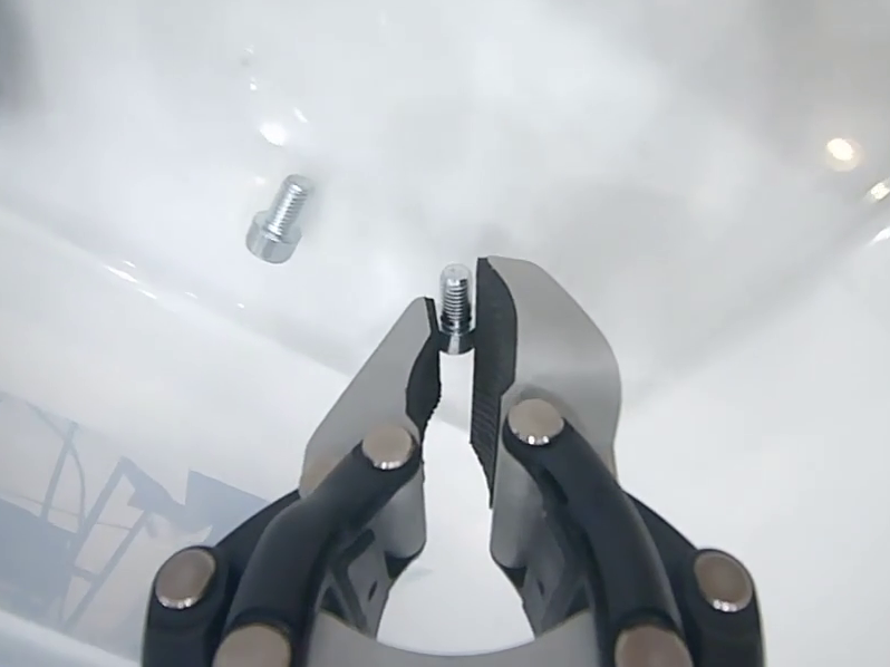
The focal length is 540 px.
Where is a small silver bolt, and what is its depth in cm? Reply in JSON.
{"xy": [455, 295], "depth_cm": 11.5}
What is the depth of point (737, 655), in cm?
6.2
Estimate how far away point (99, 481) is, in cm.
25.7
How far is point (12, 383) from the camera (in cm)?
22.2
